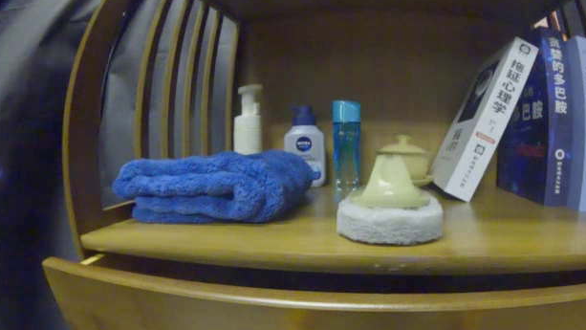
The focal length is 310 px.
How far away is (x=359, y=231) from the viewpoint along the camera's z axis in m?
0.192

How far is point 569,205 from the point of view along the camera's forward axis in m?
0.257

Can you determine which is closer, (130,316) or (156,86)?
(130,316)

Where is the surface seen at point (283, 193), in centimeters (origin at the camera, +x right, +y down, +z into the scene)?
(-0.8, 2.7, 25.9)

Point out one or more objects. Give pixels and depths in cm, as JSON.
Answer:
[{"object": "white pump bottle", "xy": [249, 121], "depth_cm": 48.7}, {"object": "blue cap", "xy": [305, 116], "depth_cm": 46.7}, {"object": "drawer", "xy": [376, 322], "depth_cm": 12.0}, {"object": "folded blue towel", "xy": [213, 187], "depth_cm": 25.2}, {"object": "blue tube", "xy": [346, 141], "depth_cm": 43.1}, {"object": "pale yellow handle", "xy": [390, 187], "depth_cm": 20.0}]

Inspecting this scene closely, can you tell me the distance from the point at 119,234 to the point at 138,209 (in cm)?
4.5

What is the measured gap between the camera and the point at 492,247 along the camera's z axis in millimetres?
159

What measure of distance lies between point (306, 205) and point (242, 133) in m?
0.216

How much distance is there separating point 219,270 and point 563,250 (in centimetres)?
22.9

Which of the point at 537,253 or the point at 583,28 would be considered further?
the point at 583,28

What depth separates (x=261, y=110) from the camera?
0.560m

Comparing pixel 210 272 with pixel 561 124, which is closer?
pixel 210 272

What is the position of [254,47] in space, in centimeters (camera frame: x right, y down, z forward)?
(-8.6, -25.8, 56.0)

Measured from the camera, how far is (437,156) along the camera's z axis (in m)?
0.452

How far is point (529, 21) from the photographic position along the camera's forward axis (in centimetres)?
39.2

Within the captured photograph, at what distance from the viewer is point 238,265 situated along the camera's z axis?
0.186m

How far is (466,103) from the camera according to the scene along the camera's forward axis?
0.419 metres

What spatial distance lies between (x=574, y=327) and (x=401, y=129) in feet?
1.431
